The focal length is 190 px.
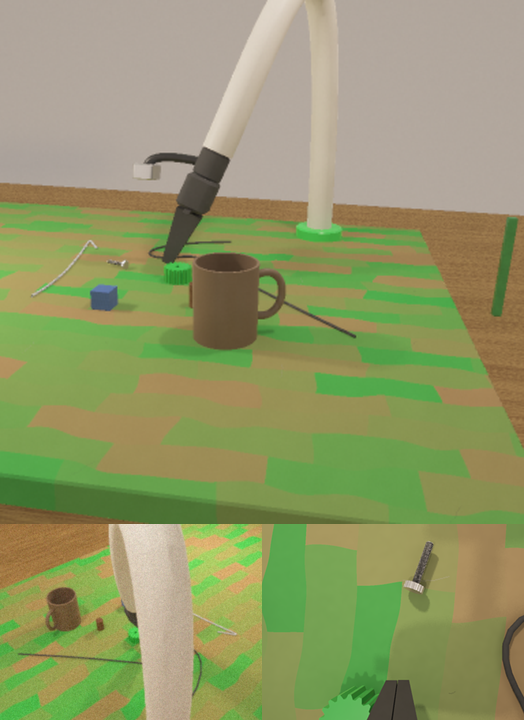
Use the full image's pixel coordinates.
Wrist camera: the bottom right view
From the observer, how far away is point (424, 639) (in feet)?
0.45

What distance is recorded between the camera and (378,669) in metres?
0.14

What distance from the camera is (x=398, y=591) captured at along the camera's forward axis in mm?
145

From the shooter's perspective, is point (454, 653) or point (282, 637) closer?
point (454, 653)

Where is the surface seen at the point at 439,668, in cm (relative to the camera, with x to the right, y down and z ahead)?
(3.4, 3.4, 13.3)

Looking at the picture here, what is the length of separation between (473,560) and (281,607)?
15.7 cm

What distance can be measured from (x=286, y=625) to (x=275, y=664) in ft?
0.11

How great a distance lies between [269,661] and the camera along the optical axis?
16.8 cm

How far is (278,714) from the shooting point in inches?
6.39

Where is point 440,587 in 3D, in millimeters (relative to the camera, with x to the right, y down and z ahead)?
(35, -25, 137)

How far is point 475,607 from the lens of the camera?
13.0 cm

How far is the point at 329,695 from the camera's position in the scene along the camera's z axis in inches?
6.00

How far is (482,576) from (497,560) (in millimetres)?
15

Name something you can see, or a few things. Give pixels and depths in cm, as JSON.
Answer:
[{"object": "bolt", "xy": [424, 559], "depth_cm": 13.2}, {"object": "gear", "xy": [344, 712], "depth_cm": 12.4}]

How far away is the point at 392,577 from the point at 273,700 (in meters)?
0.14

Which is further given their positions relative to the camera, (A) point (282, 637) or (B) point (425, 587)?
(A) point (282, 637)

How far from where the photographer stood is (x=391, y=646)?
5.63 inches
